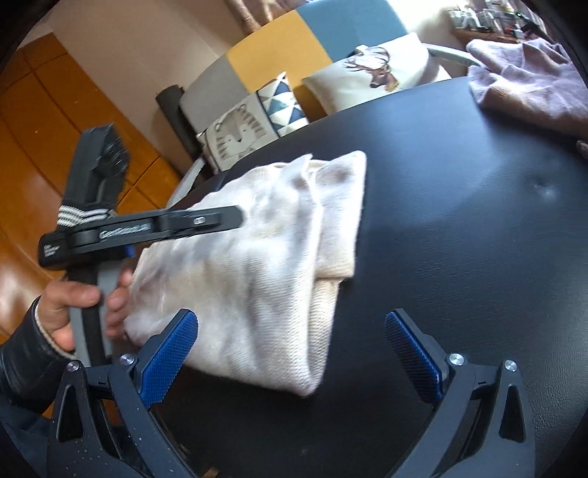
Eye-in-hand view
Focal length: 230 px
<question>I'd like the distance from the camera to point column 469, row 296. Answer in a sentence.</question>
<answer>From the viewpoint of this photo, point column 469, row 296 is 4.0 inches away.</answer>
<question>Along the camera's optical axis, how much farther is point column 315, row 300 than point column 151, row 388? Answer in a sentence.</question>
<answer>Point column 315, row 300 sits deeper in the scene than point column 151, row 388, by 3.6 inches.</answer>
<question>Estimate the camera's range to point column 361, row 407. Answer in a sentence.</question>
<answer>The range from the camera to point column 361, row 407 is 4.0 inches.</answer>
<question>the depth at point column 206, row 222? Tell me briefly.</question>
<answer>Point column 206, row 222 is at a depth of 6.5 inches.</answer>
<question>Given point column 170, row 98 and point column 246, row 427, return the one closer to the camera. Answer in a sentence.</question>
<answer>Of point column 170, row 98 and point column 246, row 427, nearest the camera position is point column 246, row 427.</answer>
